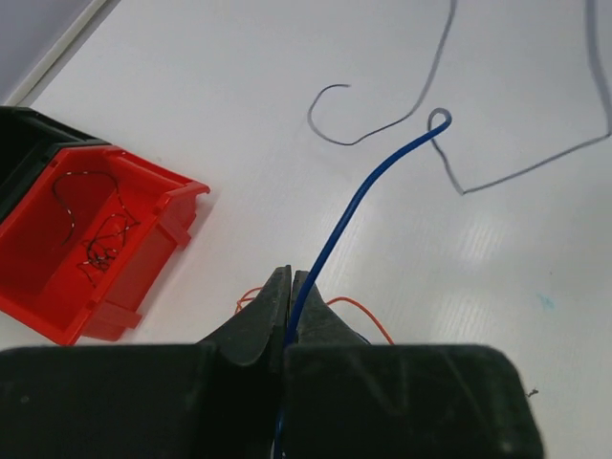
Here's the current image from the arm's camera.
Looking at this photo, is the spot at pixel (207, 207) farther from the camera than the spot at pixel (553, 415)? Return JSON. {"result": true}
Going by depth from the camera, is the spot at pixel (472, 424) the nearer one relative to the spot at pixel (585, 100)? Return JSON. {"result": true}
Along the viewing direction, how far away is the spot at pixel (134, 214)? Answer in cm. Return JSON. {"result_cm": 39.6}
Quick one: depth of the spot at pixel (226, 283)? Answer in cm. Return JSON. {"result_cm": 36.9}
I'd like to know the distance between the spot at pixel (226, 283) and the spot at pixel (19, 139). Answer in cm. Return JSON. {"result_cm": 28.7}
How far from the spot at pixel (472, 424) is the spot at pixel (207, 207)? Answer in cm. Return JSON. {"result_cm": 39.1}
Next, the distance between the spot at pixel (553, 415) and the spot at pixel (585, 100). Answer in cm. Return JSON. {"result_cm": 35.2}
